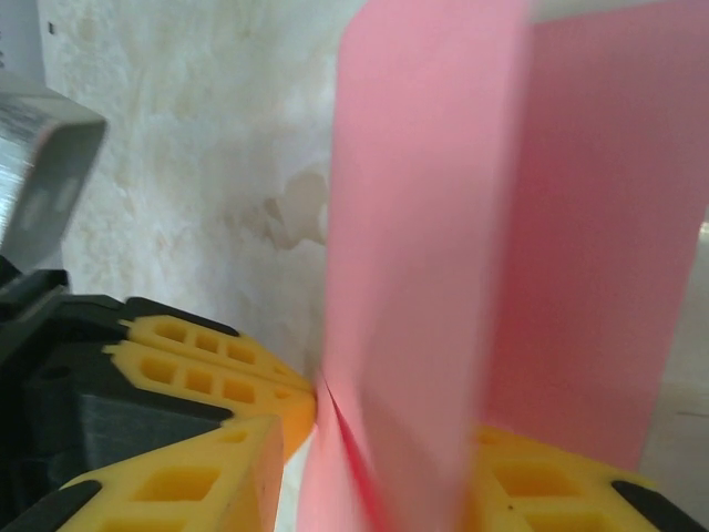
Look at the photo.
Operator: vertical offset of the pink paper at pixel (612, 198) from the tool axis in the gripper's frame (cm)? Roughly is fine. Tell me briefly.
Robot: You'd move 5 cm up.
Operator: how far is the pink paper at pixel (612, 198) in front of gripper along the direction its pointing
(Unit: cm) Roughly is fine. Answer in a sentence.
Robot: Measured along the approach axis, the fingertips are short of the pink paper at pixel (612, 198) by 1 cm.
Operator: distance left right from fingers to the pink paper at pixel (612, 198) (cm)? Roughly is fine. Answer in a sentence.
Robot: The left-right offset of the pink paper at pixel (612, 198) with respect to the end effector is 5 cm right.
